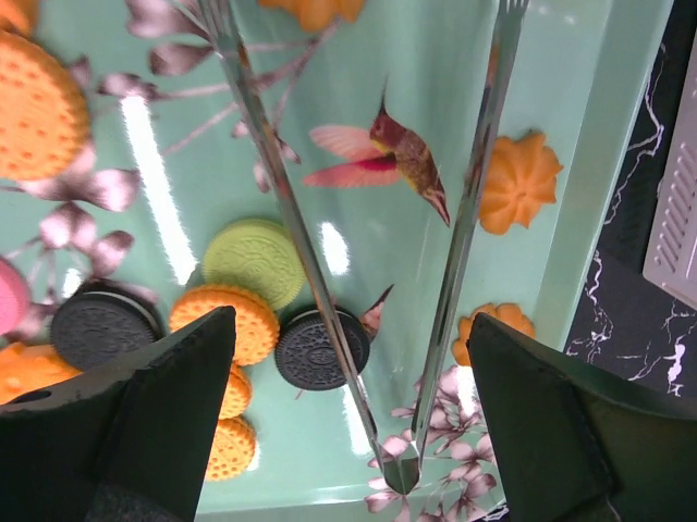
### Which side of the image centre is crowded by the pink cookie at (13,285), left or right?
Left.

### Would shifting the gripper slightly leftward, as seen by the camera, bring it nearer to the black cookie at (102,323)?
Yes.

